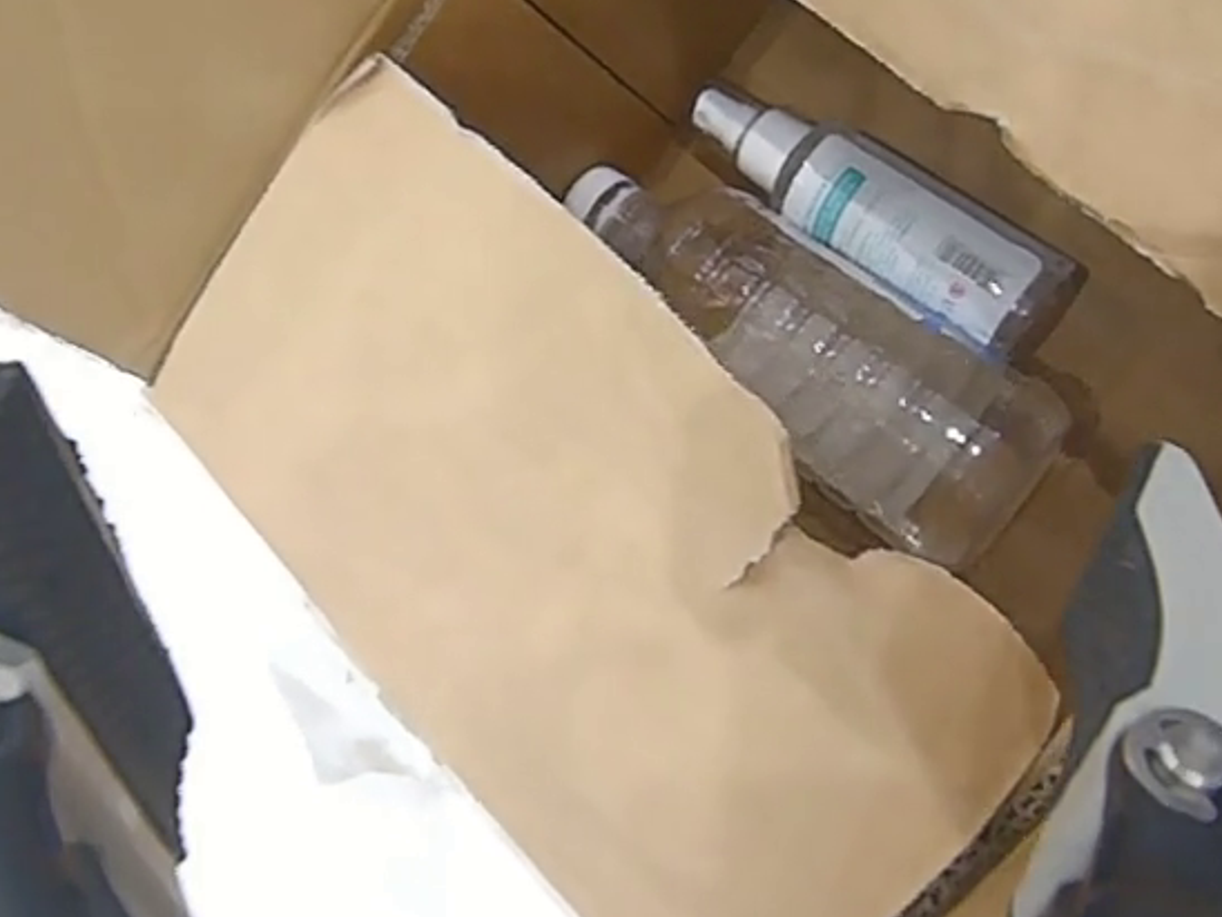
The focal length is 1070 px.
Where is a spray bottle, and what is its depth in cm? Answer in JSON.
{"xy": [895, 233], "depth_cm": 33.7}
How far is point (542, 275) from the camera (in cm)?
24.6
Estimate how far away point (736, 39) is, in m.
0.389
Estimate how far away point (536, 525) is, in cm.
24.1
